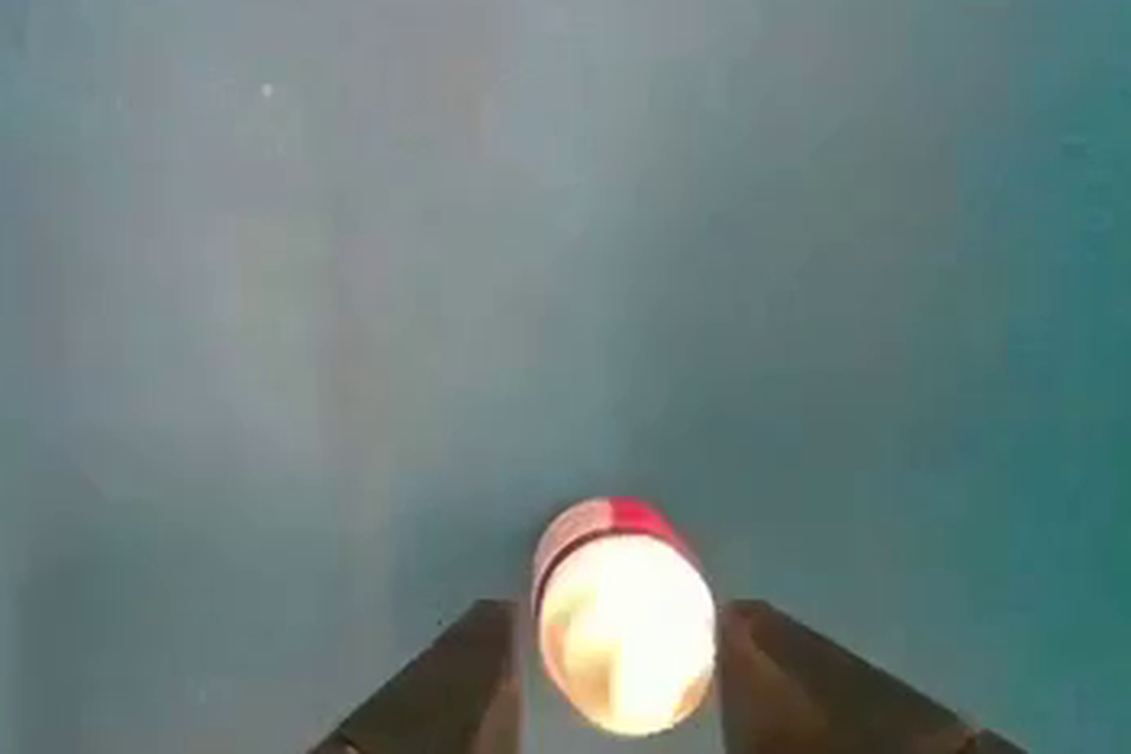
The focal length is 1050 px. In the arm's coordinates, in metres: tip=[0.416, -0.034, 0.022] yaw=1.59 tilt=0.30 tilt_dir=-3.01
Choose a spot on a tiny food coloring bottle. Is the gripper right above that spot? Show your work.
Tiny food coloring bottle: at (623, 620)
Where the gripper would land: (640, 660)
Gap right in the image ≈ -0.003 m
Gap up in the image ≈ 0.007 m
Image right, in the arm's axes = (cos(yaw), sin(yaw)) = (cos(1.59), sin(1.59)) = (-0.019, 1.000)
Image up, in the arm's axes = (-sin(yaw), cos(yaw)) = (-1.000, -0.019)
Move = gap right × image right + gap up × image up = -0.003 × (-0.019, 1.000) + 0.007 × (-1.000, -0.019) = (-0.007, -0.003) m
Goal = tip + move = (0.416, -0.034) + (-0.007, -0.003) = (0.409, -0.037) m
Distance to move = √((-0.007)² + (-0.003)²) = 0.008 m
Lined up (within 0.02 m)? 0.008 < 0.02, so yes
